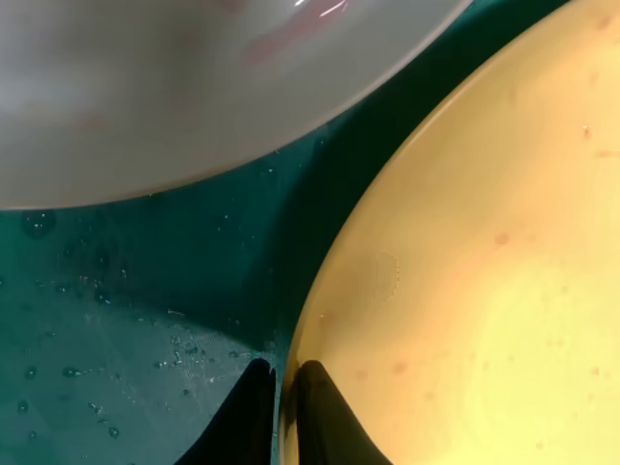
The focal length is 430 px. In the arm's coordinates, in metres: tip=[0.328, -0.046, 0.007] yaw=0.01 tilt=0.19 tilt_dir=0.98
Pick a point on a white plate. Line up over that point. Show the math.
White plate: at (57, 99)
Going straight down, the gripper lands at: (277, 358)
Error right in the picture ≈ -0.041 m
Error up in the picture ≈ 0.060 m
Picture right, in the arm's axes = (cos(yaw), sin(yaw)) = (cos(0.01), sin(0.01)) = (1.000, 0.010)
Picture up, in the arm's axes = (-sin(yaw), cos(yaw)) = (-0.010, 1.000)
Move = error right · picture right + error up · picture up = -0.041 · (1.000, 0.010) + 0.060 · (-0.010, 1.000) = (-0.042, 0.060) m
Goal = tip + move = (0.328, -0.046) + (-0.042, 0.060) = (0.286, 0.014) m
Length of the move = √((-0.042)² + 0.060²) = 0.073 m
Already lined up (within 0.02 m)? 0.073 ≥ 0.02, so no
